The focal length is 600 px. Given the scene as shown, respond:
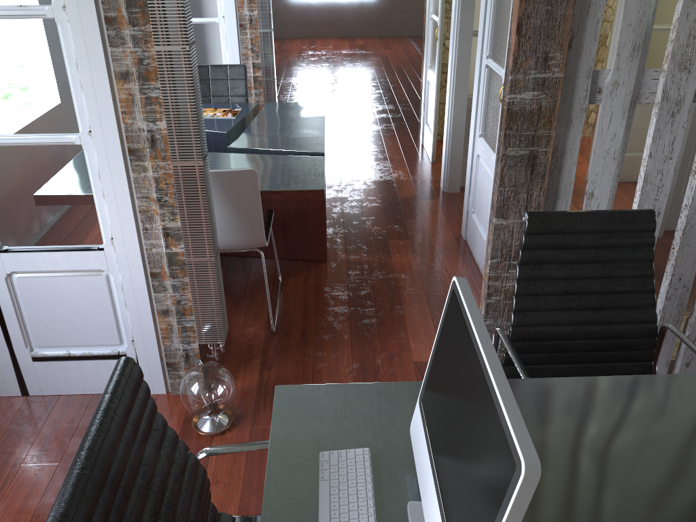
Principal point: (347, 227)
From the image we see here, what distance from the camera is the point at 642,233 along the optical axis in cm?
192

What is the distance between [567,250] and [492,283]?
448mm

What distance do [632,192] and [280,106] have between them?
276cm

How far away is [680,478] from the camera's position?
1.33 m

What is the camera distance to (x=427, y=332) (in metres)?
3.04

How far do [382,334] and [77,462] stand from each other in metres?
2.11

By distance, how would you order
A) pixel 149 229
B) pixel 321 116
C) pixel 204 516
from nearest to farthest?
pixel 204 516, pixel 149 229, pixel 321 116

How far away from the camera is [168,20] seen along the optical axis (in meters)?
1.96

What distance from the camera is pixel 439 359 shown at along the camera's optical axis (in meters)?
1.21

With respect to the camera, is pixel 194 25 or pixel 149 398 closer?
pixel 149 398

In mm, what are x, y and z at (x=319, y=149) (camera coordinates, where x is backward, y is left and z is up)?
(-3561, 171, 458)

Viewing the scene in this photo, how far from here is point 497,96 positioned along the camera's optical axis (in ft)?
10.4

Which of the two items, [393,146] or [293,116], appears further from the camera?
[393,146]

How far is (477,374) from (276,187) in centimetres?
219

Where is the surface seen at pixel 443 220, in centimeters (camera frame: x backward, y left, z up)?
(-420, -67, 5)

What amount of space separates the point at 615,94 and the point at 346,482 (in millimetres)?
1557

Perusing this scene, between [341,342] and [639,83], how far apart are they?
174 centimetres

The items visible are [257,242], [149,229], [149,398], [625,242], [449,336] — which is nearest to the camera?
[449,336]

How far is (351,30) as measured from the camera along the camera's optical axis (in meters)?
11.3

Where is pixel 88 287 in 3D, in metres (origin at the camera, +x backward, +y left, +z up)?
(-2.42, 1.05, -0.24)

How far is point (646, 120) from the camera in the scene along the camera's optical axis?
4592mm

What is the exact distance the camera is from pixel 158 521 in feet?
4.02
